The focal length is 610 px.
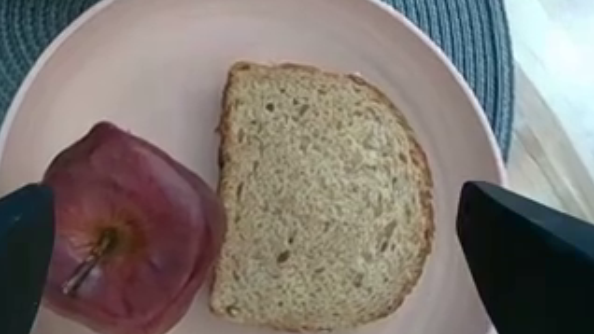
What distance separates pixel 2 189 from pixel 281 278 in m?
0.105

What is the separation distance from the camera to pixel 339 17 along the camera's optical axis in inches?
10.13

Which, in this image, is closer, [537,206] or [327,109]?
[537,206]

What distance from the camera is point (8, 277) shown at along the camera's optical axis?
0.085 m

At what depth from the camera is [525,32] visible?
305 mm

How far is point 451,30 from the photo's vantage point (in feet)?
0.963

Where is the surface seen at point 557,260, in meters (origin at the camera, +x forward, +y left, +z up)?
(0.087, -0.034, -0.012)

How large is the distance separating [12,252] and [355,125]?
0.176 meters

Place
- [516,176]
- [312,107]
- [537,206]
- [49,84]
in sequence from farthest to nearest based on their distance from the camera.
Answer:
[516,176]
[312,107]
[49,84]
[537,206]

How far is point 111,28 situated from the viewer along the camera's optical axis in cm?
23.3

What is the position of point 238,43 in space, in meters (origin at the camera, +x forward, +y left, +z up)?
(0.256, 0.025, 0.053)

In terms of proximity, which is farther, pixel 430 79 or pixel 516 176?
pixel 516 176

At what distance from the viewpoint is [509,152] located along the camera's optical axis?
11.30 inches

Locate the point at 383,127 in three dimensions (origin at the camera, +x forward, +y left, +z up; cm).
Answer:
(24.9, -3.4, 1.6)

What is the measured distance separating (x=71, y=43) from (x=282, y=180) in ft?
0.316

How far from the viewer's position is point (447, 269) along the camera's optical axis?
243 mm

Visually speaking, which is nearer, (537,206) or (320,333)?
(537,206)

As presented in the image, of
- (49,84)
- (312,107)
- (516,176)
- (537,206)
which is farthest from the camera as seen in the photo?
(516,176)

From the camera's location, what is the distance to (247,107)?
23.9 cm

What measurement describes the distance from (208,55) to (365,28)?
0.220ft

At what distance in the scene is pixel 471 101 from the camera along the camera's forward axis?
254 mm

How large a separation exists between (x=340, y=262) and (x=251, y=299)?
0.036m

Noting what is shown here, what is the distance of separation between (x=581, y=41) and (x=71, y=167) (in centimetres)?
25.6
